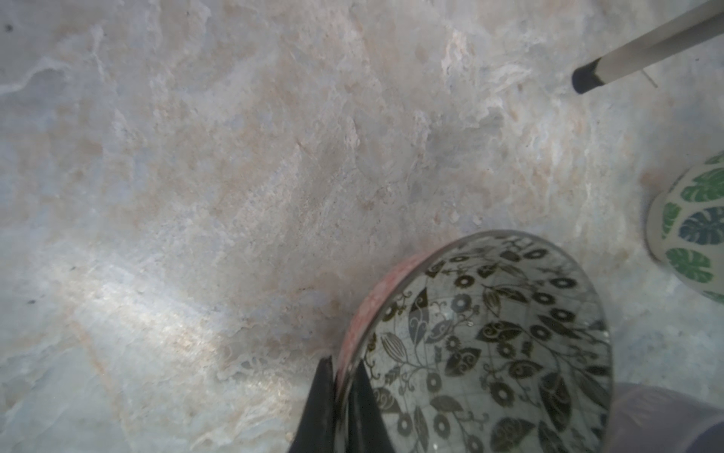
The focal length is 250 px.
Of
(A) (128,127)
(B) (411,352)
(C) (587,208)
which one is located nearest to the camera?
(A) (128,127)

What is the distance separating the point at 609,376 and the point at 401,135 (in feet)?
0.45

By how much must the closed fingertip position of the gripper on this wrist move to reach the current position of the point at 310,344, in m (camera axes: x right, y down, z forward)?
(-0.015, 0.005, 0.033)

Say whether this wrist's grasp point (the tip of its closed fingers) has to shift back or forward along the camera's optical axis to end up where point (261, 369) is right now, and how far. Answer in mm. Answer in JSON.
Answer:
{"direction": "forward", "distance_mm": 27}

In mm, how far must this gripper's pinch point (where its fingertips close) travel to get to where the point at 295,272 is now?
48

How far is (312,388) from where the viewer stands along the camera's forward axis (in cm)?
7.7

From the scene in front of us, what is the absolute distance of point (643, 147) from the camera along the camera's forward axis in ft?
0.63

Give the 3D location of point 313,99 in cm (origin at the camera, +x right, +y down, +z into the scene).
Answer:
(-1.4, -5.9, 12.5)

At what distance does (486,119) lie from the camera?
0.15m

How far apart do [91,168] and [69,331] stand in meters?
0.06

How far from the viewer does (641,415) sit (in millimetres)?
123

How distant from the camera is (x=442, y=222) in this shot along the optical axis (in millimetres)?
147

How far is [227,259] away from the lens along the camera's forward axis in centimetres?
11.6

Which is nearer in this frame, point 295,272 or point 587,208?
point 295,272

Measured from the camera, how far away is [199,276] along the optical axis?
0.373 ft

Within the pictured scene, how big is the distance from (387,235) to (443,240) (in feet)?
0.12

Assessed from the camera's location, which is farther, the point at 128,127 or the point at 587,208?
the point at 587,208

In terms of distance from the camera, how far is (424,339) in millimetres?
129

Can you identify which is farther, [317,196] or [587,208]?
[587,208]

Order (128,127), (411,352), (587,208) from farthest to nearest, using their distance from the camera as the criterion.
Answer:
(587,208) → (411,352) → (128,127)

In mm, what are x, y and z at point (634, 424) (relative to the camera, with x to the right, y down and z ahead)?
(140, 88, 121)

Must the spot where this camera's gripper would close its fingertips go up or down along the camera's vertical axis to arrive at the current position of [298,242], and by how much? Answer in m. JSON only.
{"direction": "up", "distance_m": 0.043}

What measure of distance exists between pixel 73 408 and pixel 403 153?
181 millimetres

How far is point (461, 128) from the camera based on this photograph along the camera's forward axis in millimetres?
149

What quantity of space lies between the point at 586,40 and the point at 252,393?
290mm

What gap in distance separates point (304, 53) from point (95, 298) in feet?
0.45

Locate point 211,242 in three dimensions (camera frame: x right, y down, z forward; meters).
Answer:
(-0.059, 0.007, 0.115)
